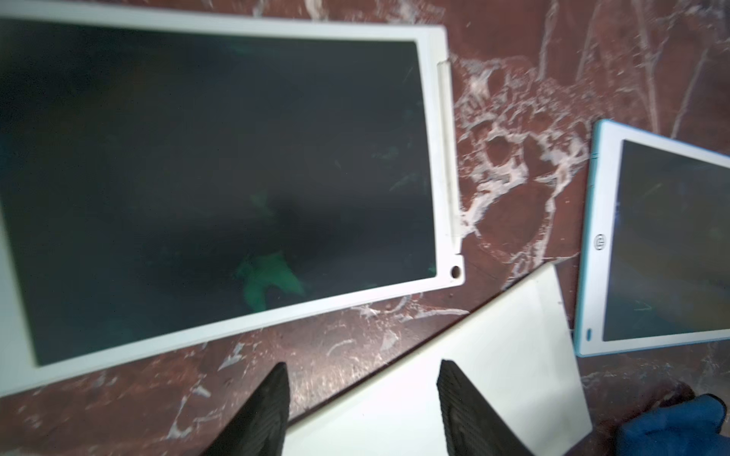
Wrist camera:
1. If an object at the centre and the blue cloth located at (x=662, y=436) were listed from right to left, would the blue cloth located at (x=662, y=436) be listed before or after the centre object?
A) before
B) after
A
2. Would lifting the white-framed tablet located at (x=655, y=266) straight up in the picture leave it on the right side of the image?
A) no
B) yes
B
